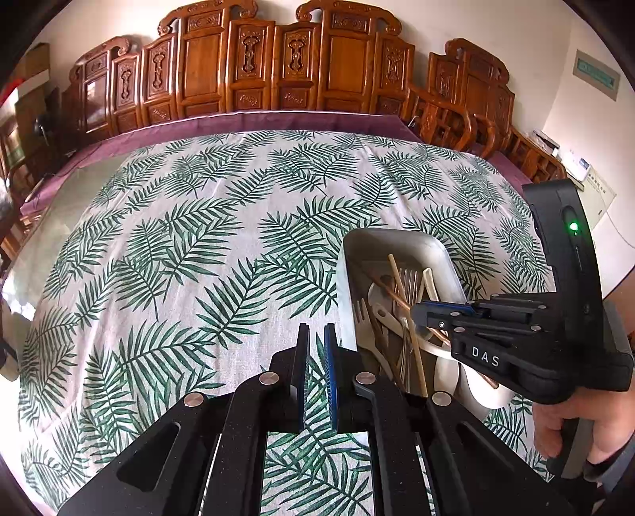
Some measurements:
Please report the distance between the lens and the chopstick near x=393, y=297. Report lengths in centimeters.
24.7
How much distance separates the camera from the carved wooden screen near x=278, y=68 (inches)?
33.0
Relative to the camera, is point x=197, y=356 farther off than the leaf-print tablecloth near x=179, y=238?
Nope
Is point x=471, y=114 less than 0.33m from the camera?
Nope
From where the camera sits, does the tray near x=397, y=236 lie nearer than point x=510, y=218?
Yep
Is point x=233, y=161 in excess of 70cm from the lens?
Nope
